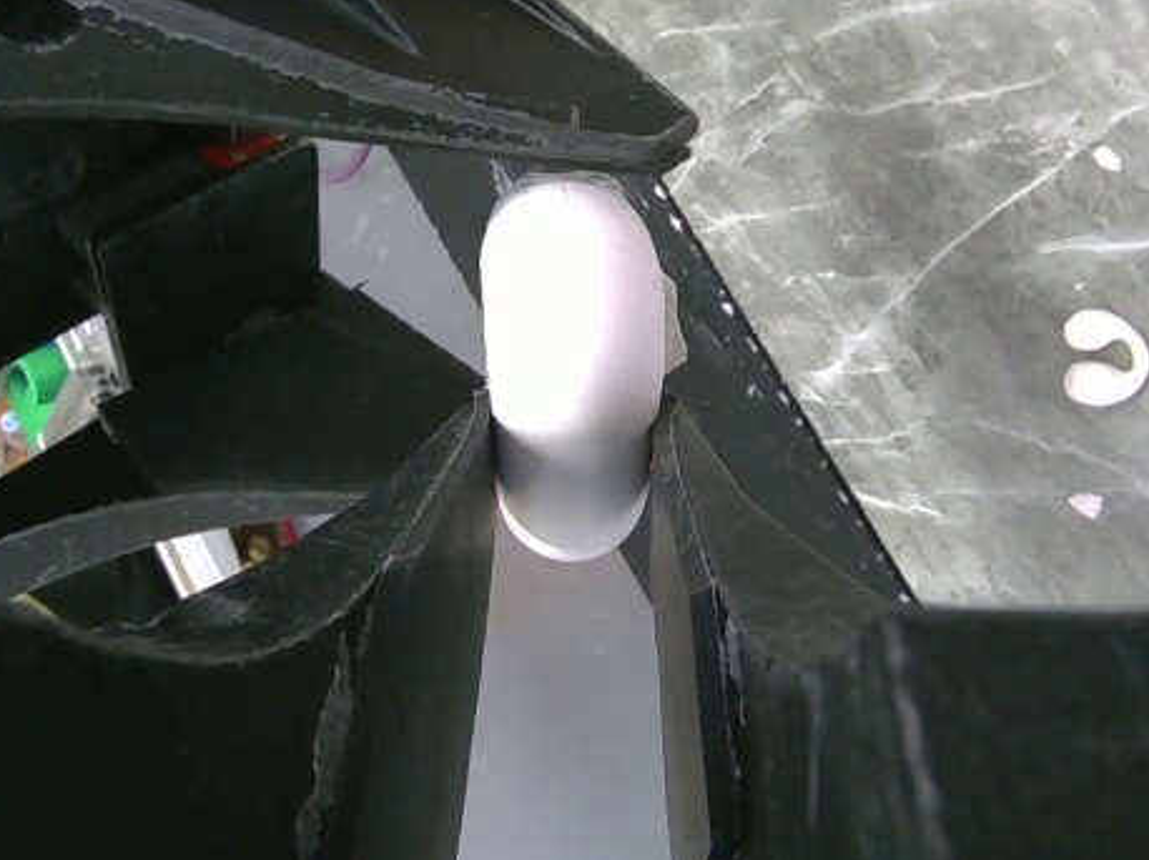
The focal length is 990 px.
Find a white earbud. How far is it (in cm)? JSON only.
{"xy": [1100, 387], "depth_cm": 28.5}
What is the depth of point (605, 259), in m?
0.12
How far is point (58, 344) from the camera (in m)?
0.79
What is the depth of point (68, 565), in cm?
18.3
